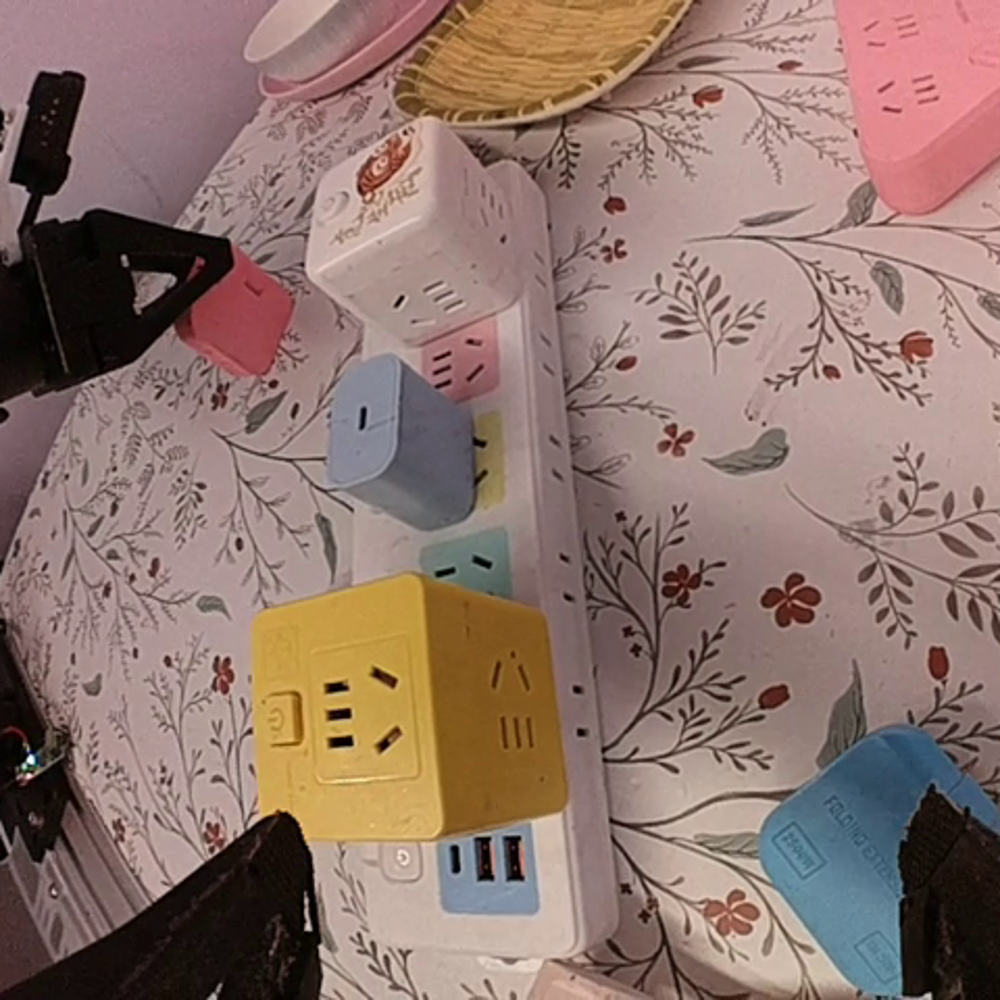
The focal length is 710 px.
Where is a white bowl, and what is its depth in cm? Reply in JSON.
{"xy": [301, 40], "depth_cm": 37.4}
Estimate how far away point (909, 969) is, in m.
0.083
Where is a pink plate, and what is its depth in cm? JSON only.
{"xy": [376, 51], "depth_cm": 40.3}
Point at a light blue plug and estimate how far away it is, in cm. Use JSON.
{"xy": [398, 446], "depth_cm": 19.2}
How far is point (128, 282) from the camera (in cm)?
23.7
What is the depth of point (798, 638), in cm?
20.2
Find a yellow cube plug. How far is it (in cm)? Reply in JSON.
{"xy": [403, 688], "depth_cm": 14.4}
